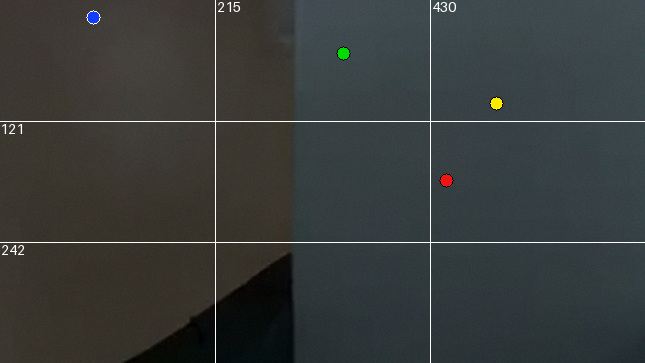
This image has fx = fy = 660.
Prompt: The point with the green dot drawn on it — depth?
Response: It's roughly 7.6 centimetres from the lens.

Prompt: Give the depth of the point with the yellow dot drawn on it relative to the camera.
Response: Approximately 7.3 centimetres.

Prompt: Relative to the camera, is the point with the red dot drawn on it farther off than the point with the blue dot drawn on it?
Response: No

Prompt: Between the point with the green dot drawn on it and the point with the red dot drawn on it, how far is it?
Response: Roughly 1.9 centimetres.

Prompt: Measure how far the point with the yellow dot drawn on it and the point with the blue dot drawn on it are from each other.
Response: The distance is about 8.6 centimetres.

